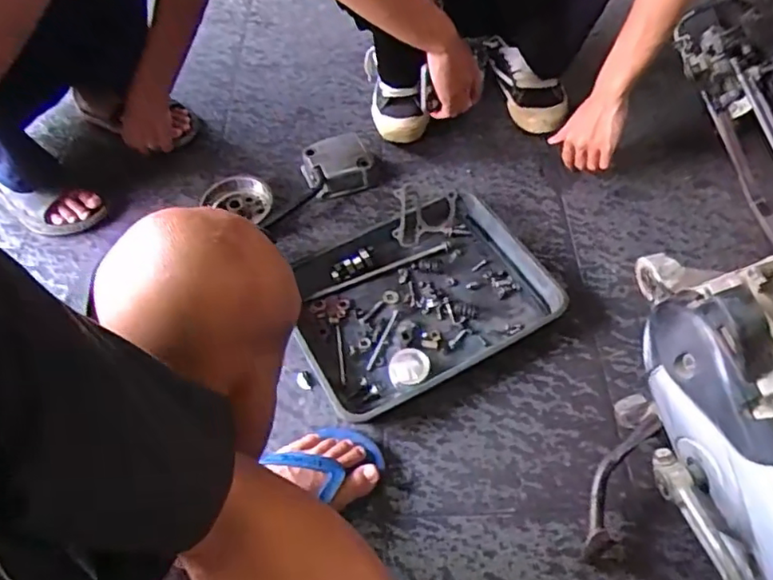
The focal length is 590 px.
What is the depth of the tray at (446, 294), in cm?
85.6
